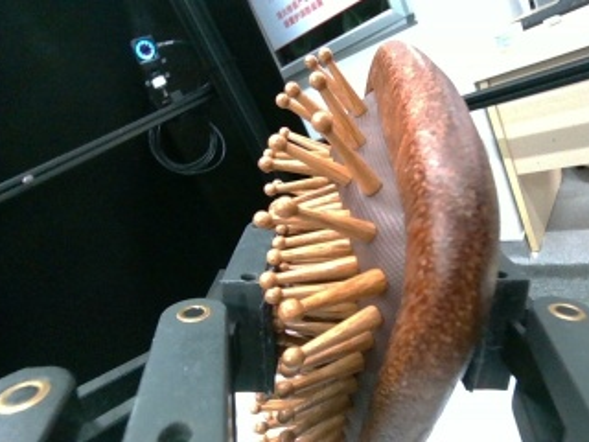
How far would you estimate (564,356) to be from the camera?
0.207 feet

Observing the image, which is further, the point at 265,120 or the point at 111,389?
the point at 265,120

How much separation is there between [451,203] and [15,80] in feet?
4.539

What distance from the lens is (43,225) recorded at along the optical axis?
1146mm

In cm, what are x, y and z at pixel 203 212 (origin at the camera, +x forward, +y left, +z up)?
(148.9, 33.0, 3.0)

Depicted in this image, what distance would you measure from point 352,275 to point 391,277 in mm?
12

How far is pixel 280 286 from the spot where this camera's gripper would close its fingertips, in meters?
0.031

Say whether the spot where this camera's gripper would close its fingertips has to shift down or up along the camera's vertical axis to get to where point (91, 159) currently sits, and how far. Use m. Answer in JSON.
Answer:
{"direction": "up", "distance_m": 0.189}

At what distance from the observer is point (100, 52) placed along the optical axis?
1.273 m

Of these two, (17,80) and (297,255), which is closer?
(297,255)

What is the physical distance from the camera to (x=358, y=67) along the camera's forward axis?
1.385 meters

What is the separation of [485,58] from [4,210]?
4.574ft

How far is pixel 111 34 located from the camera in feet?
4.220

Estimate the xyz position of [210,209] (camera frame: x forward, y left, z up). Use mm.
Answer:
(1505, 307, 44)

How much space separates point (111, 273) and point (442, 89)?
1343mm

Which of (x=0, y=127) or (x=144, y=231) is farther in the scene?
(x=144, y=231)

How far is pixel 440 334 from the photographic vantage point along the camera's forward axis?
6.2 centimetres

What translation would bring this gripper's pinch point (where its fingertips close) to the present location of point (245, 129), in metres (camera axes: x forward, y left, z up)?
(1.363, 0.191, 0.341)

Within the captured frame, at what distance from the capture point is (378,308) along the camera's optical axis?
3.18 inches

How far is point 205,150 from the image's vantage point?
4.910 feet

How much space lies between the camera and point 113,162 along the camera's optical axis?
1.293m

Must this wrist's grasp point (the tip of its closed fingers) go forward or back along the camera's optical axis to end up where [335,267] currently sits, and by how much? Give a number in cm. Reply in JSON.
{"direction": "back", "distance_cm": 2.3}

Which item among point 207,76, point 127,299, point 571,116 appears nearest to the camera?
point 571,116

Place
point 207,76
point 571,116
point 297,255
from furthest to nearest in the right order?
1. point 207,76
2. point 571,116
3. point 297,255

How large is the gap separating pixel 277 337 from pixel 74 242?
1277mm

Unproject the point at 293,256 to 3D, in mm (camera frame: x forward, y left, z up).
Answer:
(95, 0, -9)

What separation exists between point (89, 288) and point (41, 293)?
0.398ft
